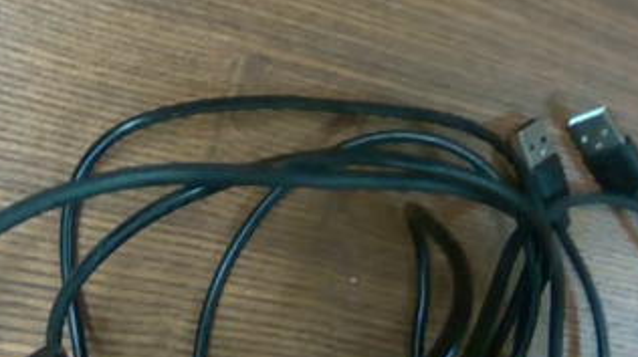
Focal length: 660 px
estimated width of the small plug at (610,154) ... 1.5 centimetres
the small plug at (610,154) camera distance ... 20.4 centimetres
